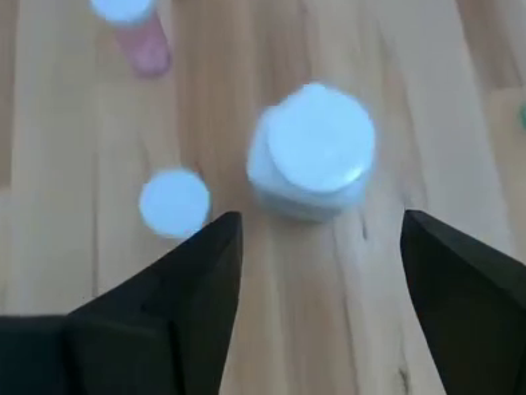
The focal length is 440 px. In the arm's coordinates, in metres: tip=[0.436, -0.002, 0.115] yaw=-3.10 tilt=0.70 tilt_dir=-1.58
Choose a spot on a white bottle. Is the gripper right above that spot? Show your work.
White bottle: at (312, 154)
Going straight down, the gripper lands at: (292, 271)
Error right in the picture ≈ 0.001 m
Error up in the picture ≈ 0.033 m
Picture right, in the arm's axes = (cos(yaw), sin(yaw)) = (cos(-3.10), sin(-3.10)) = (-0.999, -0.042)
Picture up, in the arm's axes = (-sin(yaw), cos(yaw)) = (0.042, -0.999)
Move = error right × picture right + error up × picture up = 0.001 × (-0.999, -0.042) + 0.033 × (0.042, -0.999) = (0.000, -0.033) m
Goal = tip + move = (0.436, -0.002) + (0.000, -0.033) = (0.436, -0.035) m
Length of the move = √(0.000² + (-0.033)²) = 0.033 m
Lined up (within 0.02 m)? 0.033 ≥ 0.02, so no
